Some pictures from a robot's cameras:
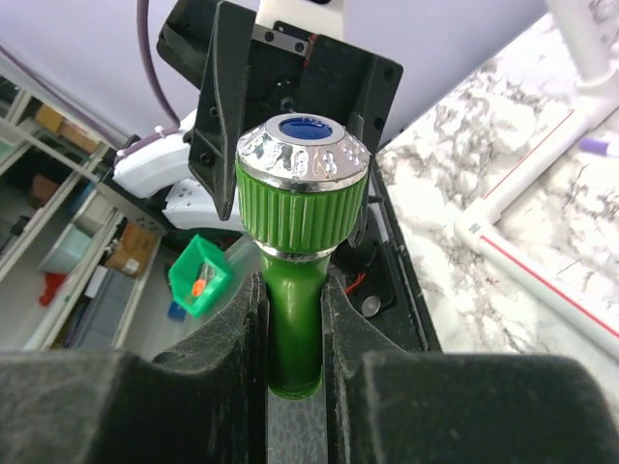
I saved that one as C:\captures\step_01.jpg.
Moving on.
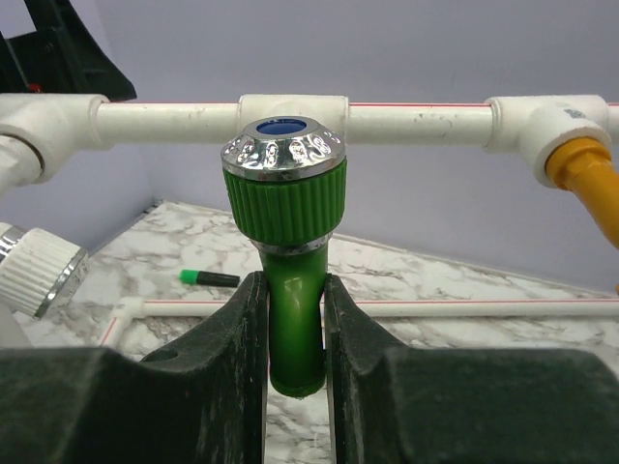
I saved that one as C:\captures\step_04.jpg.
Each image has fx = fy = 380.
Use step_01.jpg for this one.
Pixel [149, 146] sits 0.457 meters from the camera.
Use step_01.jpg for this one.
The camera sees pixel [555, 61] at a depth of 0.491 meters.
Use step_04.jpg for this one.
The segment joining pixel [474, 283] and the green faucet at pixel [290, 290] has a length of 0.624 meters.
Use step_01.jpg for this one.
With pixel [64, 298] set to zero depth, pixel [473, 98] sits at -1.531 meters.
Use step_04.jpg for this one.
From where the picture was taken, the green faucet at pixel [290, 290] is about 0.122 meters away.
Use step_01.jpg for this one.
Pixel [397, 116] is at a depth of 0.713 meters.
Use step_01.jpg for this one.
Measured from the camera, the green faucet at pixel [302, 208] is 0.099 meters away.
